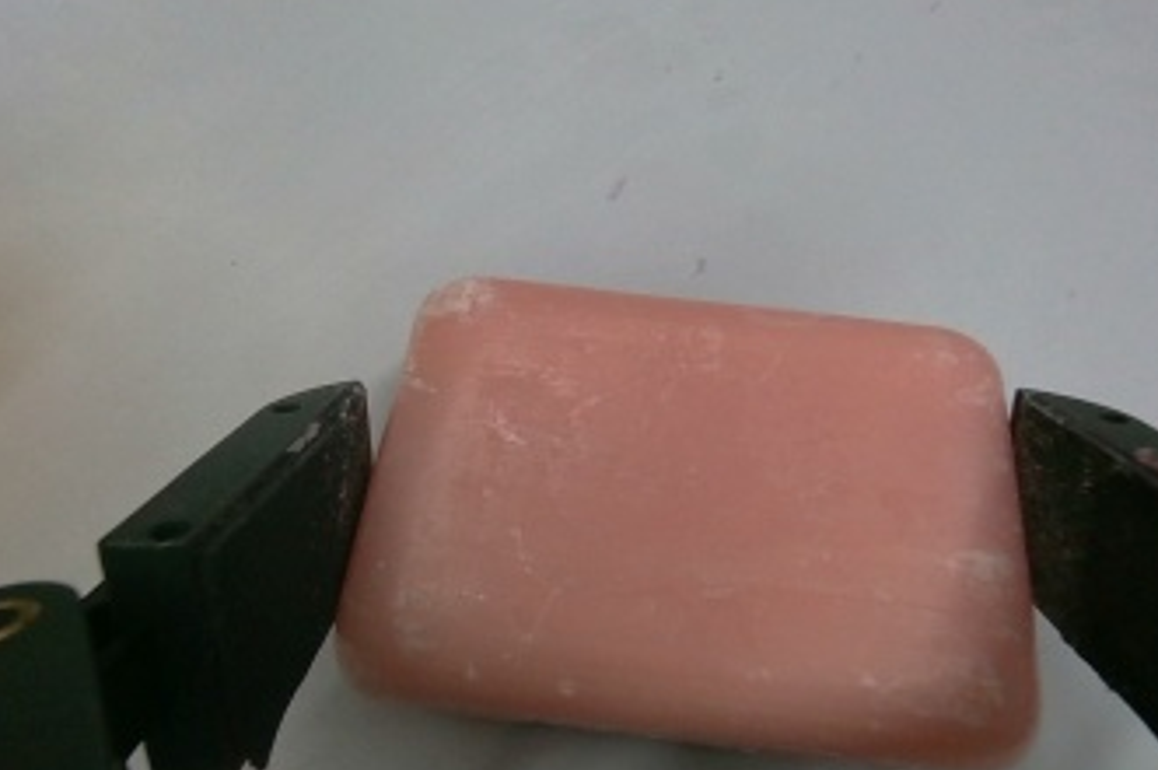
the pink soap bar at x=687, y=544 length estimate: 7 cm.
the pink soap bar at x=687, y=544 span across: 5 cm.
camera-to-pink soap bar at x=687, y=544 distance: 8 cm.
